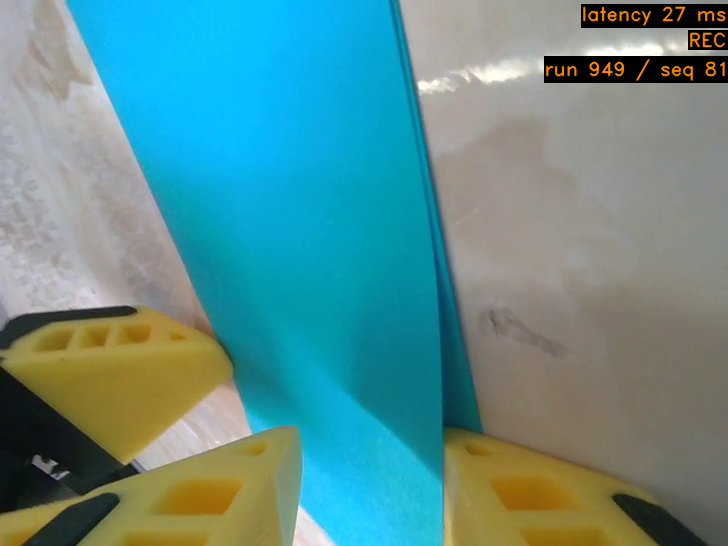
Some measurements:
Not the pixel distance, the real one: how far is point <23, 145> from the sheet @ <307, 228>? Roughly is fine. 19 centimeters.
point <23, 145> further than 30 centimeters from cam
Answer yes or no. No.
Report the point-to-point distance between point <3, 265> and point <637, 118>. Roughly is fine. 51 centimeters.
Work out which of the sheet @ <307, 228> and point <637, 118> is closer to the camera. Point <637, 118>.
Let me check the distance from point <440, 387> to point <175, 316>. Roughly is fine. 12 centimeters.
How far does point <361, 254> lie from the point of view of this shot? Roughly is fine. 8 centimeters.
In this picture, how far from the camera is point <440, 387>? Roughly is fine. 8 centimeters.
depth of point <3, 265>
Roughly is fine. 41 centimeters.
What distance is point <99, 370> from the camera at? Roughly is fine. 13 centimeters.
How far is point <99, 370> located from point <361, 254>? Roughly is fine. 9 centimeters.
